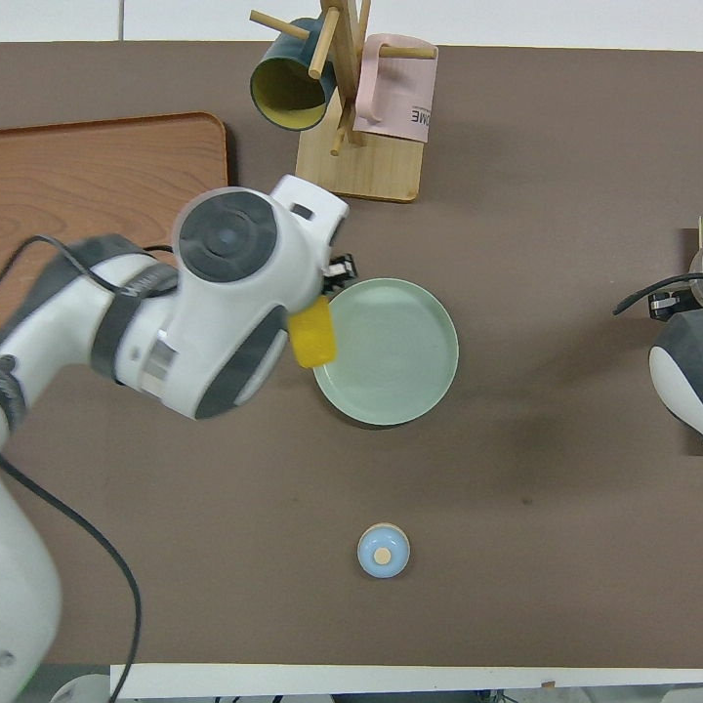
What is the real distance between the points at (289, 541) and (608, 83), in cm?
72.4
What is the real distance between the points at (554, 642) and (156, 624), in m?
0.485
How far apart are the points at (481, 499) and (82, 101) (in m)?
0.733
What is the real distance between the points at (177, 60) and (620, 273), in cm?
64.5
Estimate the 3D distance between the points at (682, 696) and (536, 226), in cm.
65.8
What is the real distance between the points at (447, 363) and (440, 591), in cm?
28.1
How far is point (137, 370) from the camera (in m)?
0.489
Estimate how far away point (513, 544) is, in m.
0.838
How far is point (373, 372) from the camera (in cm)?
84.6
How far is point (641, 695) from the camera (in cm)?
104.3
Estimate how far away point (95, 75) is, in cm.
88.1
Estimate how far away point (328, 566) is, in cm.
82.7
